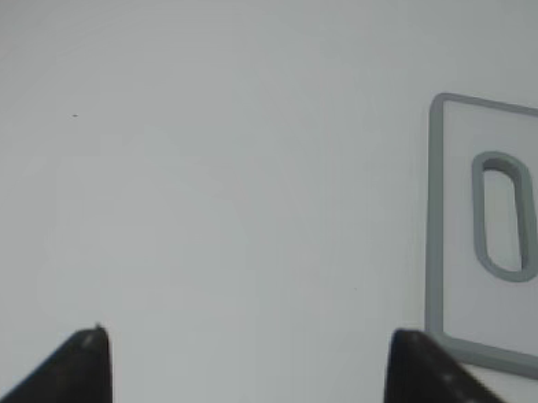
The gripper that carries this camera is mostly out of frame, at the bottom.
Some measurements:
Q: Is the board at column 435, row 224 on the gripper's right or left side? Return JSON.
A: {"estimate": "right"}
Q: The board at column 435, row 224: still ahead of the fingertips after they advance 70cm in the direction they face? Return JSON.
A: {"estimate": false}
